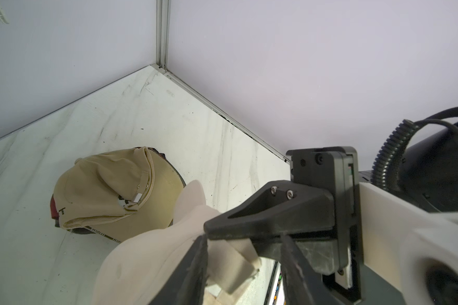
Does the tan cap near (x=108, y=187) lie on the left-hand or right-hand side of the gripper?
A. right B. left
B
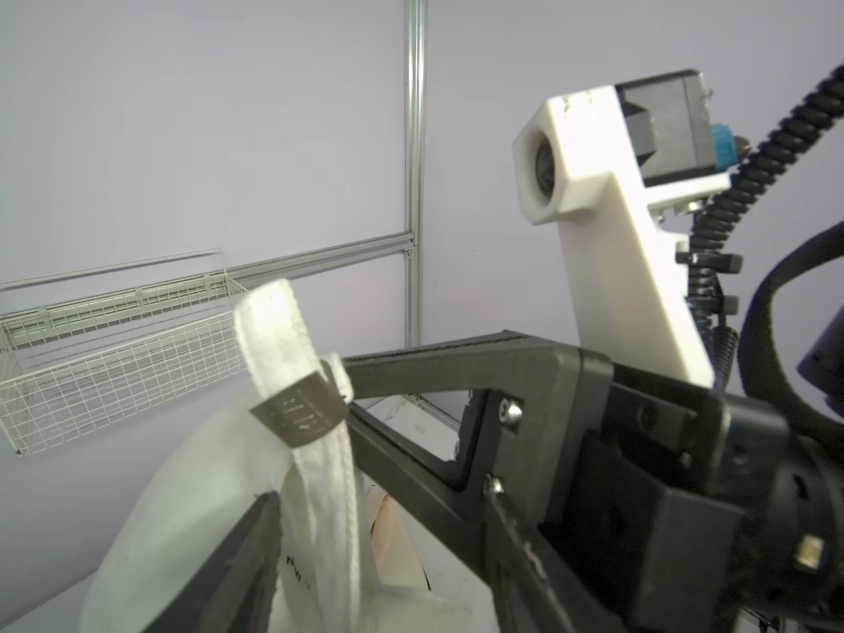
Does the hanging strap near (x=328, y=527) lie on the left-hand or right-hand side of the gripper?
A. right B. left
B
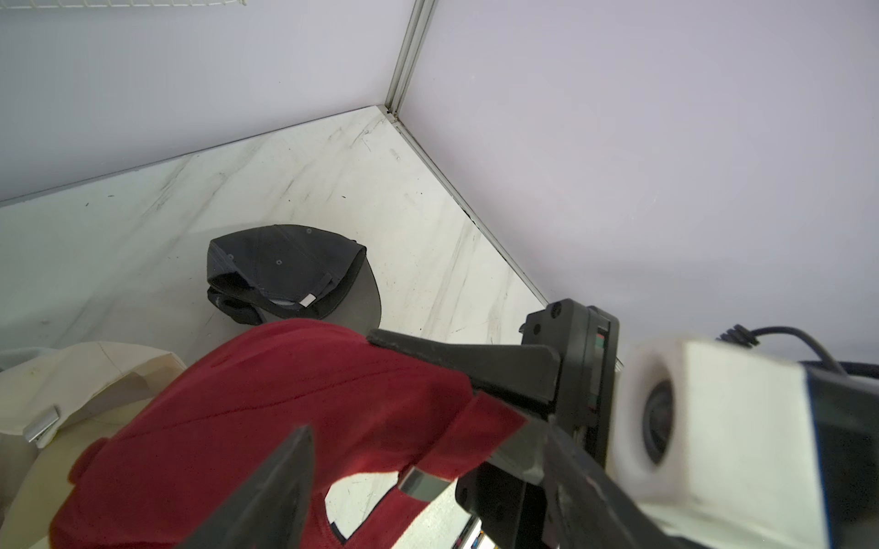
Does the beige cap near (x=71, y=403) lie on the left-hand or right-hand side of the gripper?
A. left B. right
A
